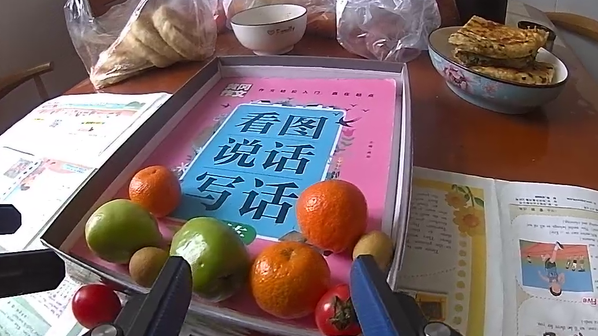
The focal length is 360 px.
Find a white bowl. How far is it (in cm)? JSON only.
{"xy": [272, 28], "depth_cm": 45.4}
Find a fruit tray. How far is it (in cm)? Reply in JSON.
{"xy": [253, 130], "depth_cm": 33.3}
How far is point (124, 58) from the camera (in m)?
0.496
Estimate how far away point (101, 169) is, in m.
0.266
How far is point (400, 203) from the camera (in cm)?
21.5
